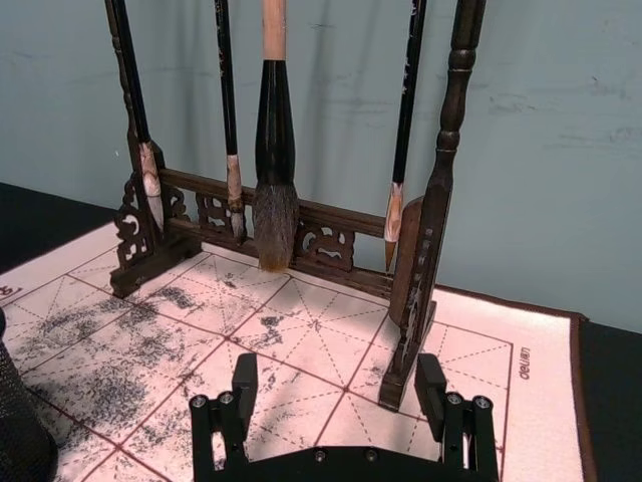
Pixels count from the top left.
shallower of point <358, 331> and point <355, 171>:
point <358, 331>
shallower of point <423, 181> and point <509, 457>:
point <509, 457>
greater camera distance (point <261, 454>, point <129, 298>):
point <129, 298>
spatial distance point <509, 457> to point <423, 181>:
21.6 centimetres
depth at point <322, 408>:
25.3 centimetres
